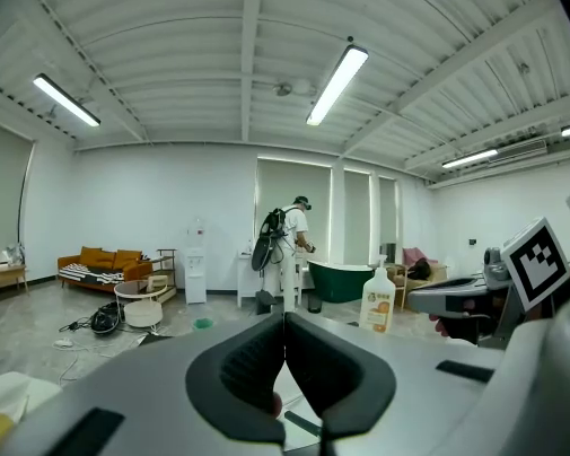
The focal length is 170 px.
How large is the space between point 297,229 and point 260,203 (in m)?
1.448

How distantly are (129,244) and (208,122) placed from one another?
2829 mm

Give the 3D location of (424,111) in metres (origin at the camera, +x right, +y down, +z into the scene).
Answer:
(2.266, -1.907, 1.985)

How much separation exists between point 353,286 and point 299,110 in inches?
129.67

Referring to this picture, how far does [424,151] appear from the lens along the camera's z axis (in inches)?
126.87

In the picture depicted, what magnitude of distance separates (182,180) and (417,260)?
235.48 inches

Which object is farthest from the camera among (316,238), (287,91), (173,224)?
(316,238)

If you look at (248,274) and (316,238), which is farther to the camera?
(316,238)

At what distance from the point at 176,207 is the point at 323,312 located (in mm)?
3281

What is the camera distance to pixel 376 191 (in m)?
3.978

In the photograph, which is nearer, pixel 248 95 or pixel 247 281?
pixel 248 95

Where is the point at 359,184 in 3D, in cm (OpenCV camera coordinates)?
(184.6, -108.3, 397.9)

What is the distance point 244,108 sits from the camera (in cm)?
219.5

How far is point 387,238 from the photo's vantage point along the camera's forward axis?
4.096m

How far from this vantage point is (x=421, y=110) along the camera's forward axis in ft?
6.515

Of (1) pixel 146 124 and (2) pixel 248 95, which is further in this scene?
(1) pixel 146 124

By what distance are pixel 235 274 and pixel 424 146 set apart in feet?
16.246

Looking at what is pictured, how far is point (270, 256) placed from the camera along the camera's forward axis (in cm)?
233.4

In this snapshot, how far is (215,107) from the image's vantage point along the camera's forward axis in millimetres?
2334

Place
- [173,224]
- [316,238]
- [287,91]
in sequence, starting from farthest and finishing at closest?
1. [316,238]
2. [173,224]
3. [287,91]

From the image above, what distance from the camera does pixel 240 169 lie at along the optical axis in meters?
3.329

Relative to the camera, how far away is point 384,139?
3069 mm

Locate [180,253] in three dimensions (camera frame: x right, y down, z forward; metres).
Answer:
(-2.017, 0.486, 2.971)
